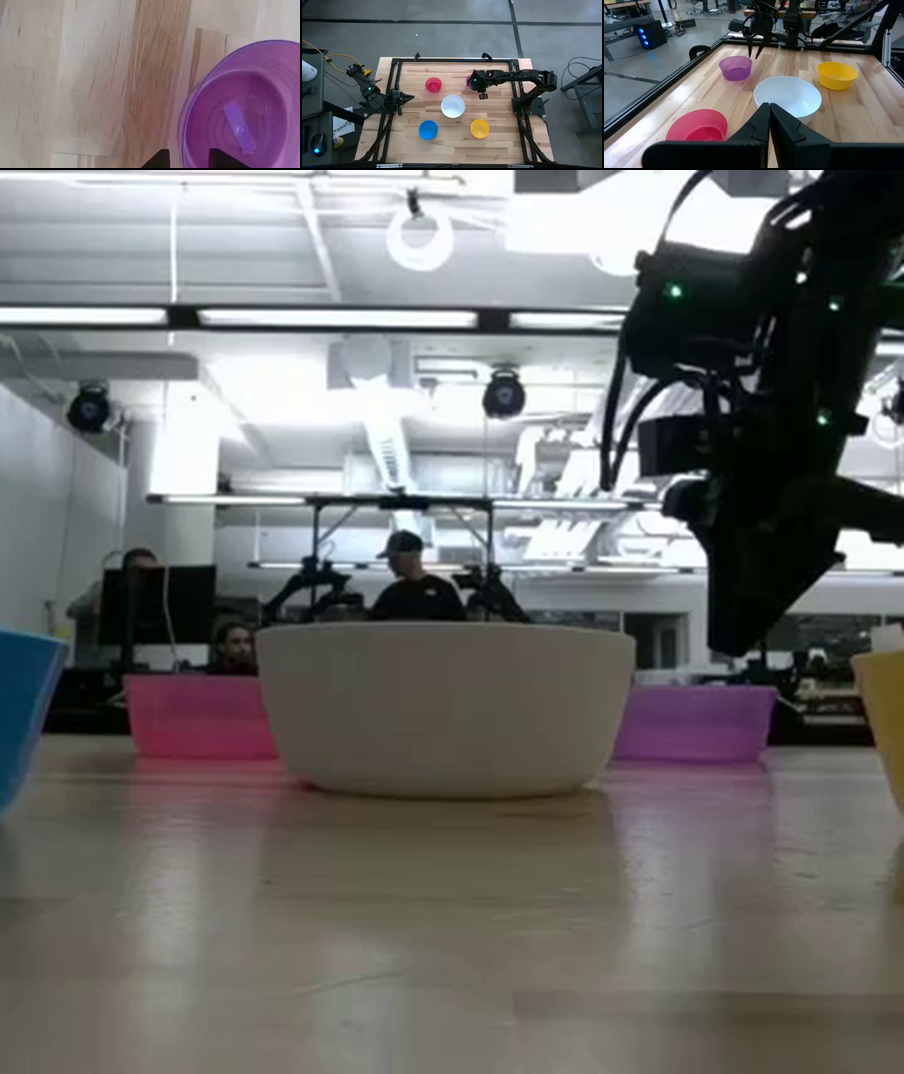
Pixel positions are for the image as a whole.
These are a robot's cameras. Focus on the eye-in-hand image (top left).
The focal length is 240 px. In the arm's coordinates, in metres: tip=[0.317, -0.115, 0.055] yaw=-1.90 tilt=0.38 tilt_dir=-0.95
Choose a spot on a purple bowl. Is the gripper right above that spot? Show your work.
Purple bowl: at (269, 123)
Where the gripper would land: (160, 137)
Error right in the picture ≈ 0.089 m
Error up in the picture ≈ 0.008 m
Picture right, in the arm's axes = (cos(yaw), sin(yaw)) = (cos(-1.90), sin(-1.90)) = (-0.323, -0.946)
Picture up, in the arm's axes = (-sin(yaw), cos(yaw)) = (0.946, -0.323)
Move = error right × picture right + error up × picture up = 0.089 × (-0.323, -0.946) + 0.008 × (0.946, -0.323) = (-0.021, -0.087) m
Goal = tip + move = (0.317, -0.115) + (-0.021, -0.087) = (0.296, -0.202) m
Length of the move = √((-0.021)² + (-0.087)²) = 0.089 m
Lined up (within 0.02 m)? 0.089 ≥ 0.02, so no
